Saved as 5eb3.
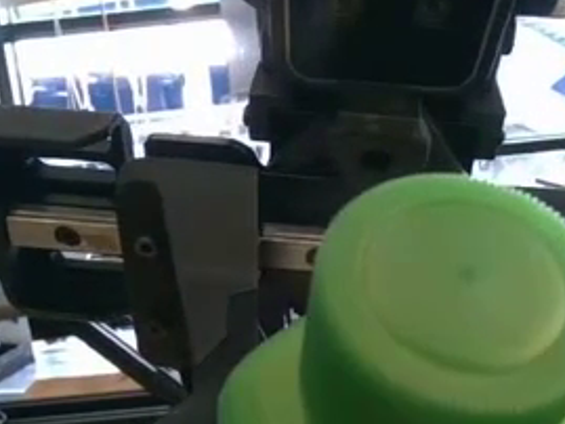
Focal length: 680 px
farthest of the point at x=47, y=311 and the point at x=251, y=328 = The point at x=47, y=311
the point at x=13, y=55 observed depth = 3164 millimetres
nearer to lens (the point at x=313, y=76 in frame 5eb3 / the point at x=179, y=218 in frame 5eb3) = The point at x=179, y=218 in frame 5eb3
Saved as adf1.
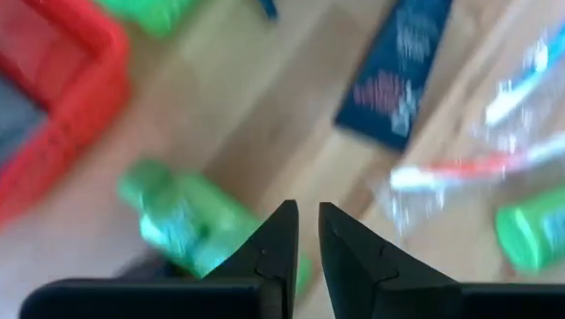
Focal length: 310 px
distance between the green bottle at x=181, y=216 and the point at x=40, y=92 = 98 millimetres
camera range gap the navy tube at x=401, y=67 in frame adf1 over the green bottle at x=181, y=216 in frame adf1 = 31 millimetres
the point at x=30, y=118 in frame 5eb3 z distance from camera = 156 millimetres
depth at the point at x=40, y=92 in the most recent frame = 153 millimetres
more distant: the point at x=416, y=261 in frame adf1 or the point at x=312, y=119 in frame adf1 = The point at x=312, y=119 in frame adf1
